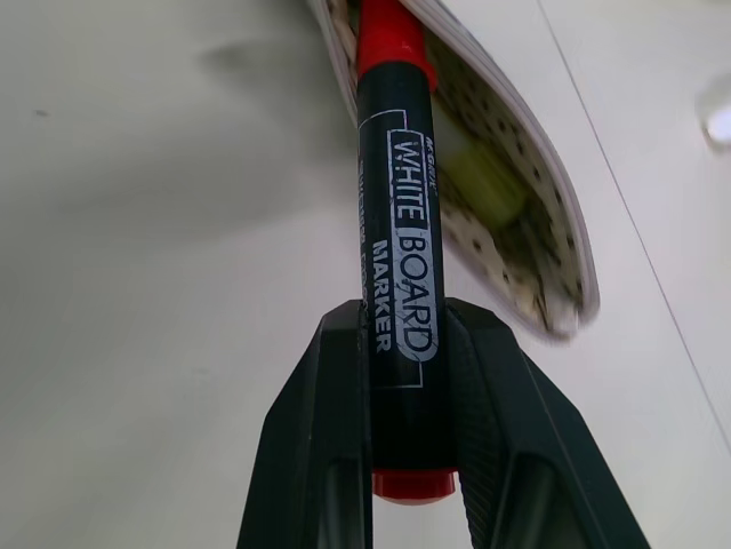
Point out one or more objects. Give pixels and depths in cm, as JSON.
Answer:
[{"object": "marker", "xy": [396, 195], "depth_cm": 9.5}]

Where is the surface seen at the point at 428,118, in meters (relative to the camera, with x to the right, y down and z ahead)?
(0.016, -0.036, 0.103)

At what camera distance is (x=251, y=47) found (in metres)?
0.188

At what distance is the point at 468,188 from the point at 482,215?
0.012 meters

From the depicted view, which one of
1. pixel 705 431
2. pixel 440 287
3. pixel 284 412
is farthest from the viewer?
pixel 705 431

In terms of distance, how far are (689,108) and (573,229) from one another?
0.338 meters

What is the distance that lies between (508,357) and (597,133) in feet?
0.993

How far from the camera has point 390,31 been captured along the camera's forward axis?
10.8cm

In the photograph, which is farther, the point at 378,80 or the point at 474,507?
the point at 378,80

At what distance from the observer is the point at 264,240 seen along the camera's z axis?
175 mm

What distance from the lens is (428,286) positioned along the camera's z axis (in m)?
0.089

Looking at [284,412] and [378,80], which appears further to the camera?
[378,80]

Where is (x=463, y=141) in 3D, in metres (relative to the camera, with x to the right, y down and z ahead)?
(0.039, -0.050, 0.169)

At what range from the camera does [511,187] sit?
0.165m

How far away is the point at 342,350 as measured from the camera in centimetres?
7.2

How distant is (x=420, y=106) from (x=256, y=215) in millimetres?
93

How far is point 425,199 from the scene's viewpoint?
9.6cm

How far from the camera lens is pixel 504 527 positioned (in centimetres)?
6.4
